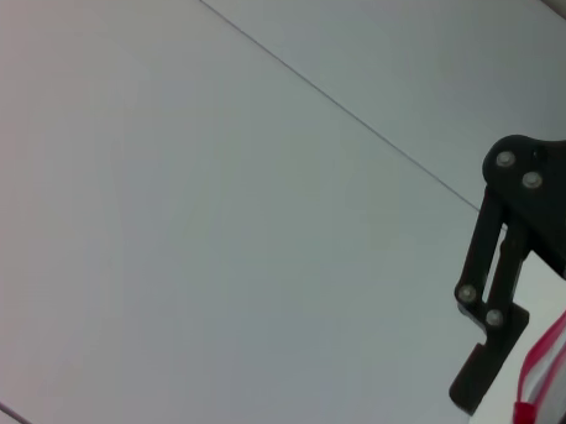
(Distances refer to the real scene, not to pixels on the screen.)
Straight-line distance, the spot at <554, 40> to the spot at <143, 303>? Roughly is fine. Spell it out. six hundred thirty-six millimetres
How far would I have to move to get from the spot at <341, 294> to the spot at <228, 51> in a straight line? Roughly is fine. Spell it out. two hundred thirty-nine millimetres
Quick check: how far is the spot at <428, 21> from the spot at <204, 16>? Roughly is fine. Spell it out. two hundred sixty-eight millimetres
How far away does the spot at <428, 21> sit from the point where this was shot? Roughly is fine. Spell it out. eight hundred twelve millimetres
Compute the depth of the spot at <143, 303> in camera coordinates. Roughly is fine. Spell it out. five hundred eight millimetres
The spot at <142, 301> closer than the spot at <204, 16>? yes
